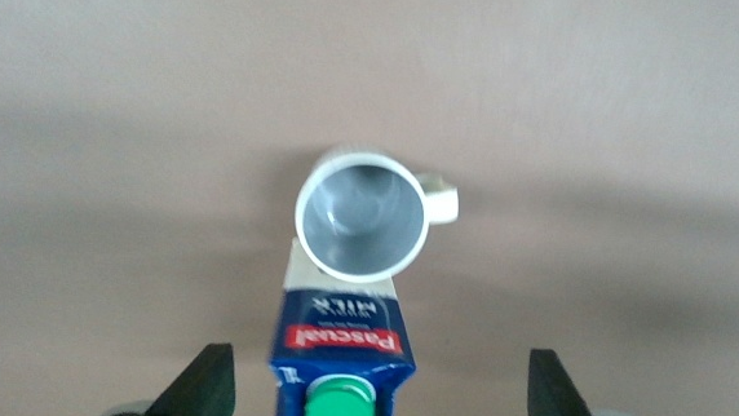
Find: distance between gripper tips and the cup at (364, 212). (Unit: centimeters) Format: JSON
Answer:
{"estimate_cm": 25}
